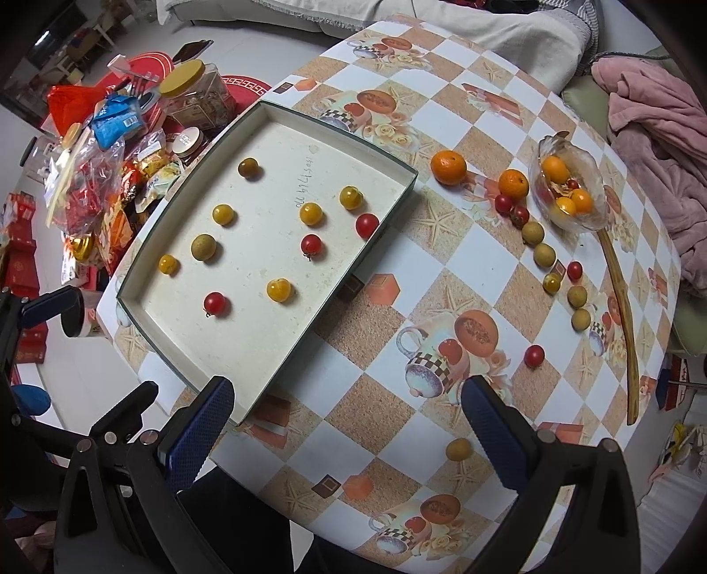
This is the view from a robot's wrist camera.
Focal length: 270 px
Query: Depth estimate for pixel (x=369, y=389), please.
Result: 24.7 cm
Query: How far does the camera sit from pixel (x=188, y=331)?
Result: 25.6 cm
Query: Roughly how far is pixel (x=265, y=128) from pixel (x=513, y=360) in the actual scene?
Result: 39.2 cm
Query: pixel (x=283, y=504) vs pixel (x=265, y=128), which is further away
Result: pixel (x=265, y=128)
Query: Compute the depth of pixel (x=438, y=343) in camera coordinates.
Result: 24.8 cm
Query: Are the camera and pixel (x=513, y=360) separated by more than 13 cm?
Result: yes
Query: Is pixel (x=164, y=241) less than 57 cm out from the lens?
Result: yes
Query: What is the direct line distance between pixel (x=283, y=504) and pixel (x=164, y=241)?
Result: 32.9 cm
